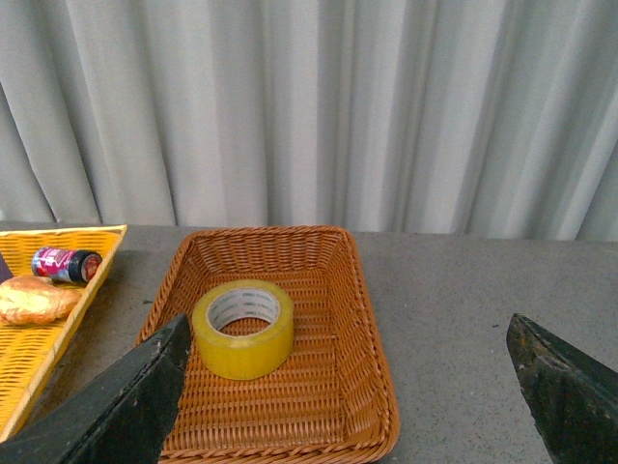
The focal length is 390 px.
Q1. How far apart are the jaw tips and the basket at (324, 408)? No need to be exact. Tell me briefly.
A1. Around 32 centimetres, I'd say.

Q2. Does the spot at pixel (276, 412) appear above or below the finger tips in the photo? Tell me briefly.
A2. The spot at pixel (276, 412) appears below the finger tips in the photo.

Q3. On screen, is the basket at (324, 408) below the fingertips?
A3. Yes.

